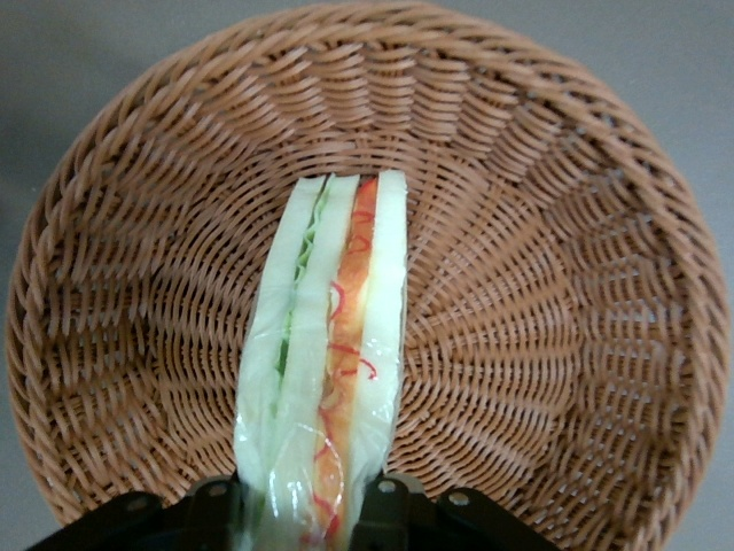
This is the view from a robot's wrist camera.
Input: What depth does the camera see pixel 211,534 at, in cm?
Output: 9.6
Input: Can you tell if pixel 258,76 is closer to the camera than pixel 77,44? Answer yes or no.
Output: Yes
Input: Estimate the distance from the camera to the wrapped sandwich. (in cm)
(Use can't see it if it's out of view.)
Output: 13.7
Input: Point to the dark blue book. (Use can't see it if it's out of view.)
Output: can't see it
